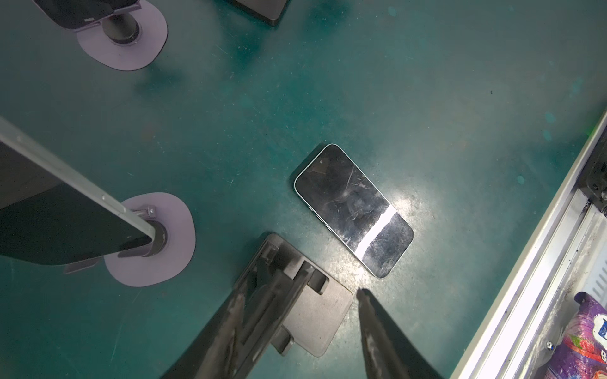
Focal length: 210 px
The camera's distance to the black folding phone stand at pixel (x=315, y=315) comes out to 22.7cm.
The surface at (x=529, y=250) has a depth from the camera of 28.4cm.
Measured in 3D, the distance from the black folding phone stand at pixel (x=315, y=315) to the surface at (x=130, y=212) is 19.3cm.
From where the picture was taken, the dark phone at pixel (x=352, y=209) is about 24.4cm away.
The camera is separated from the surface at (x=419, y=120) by 28.1cm.
